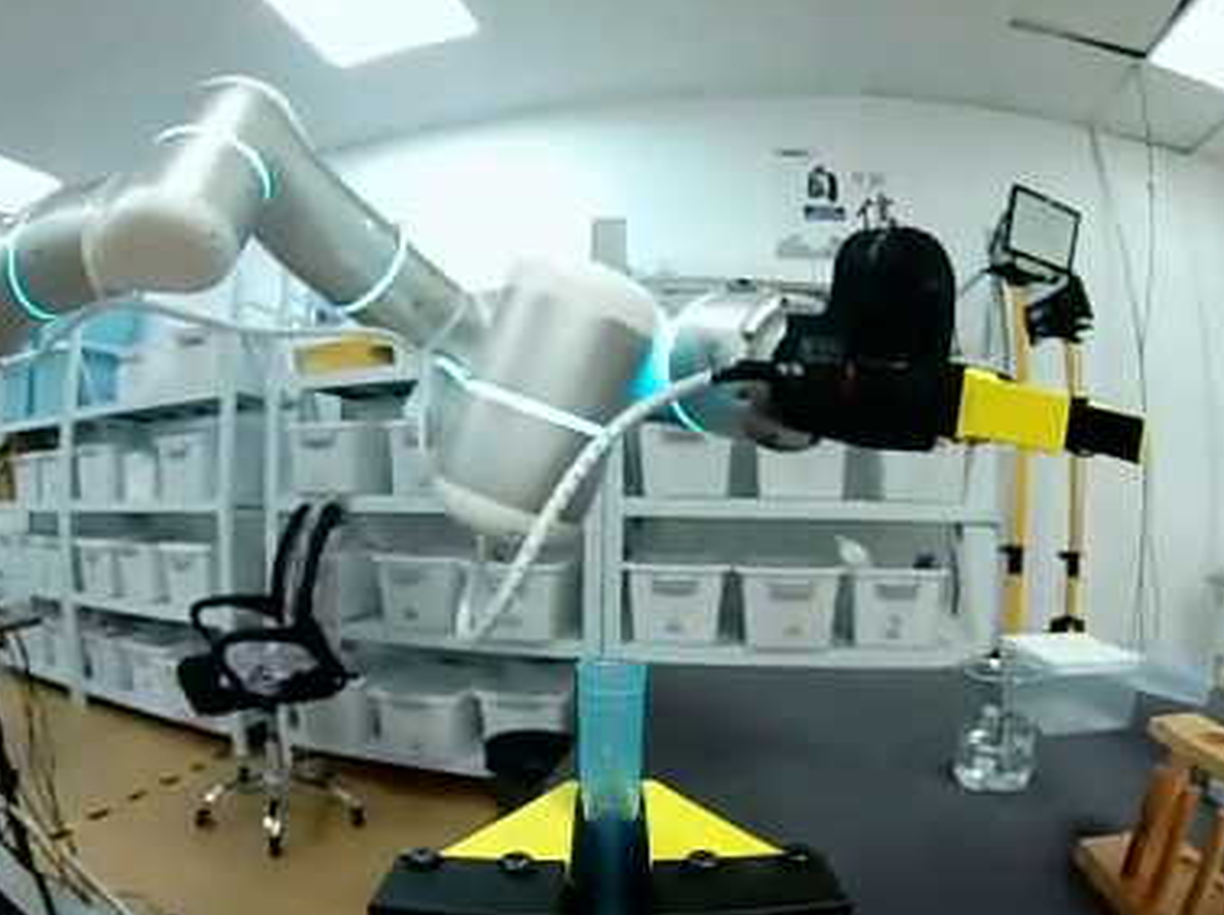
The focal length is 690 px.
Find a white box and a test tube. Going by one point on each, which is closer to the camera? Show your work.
White box: at (790, 601), depth ~ 182.3 cm
Test tube: at (605, 764), depth ~ 10.8 cm
Comparison: 10.8 < 182.3
Closer: test tube
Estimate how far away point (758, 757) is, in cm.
49.8
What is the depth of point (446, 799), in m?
2.034
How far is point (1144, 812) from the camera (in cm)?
23.7
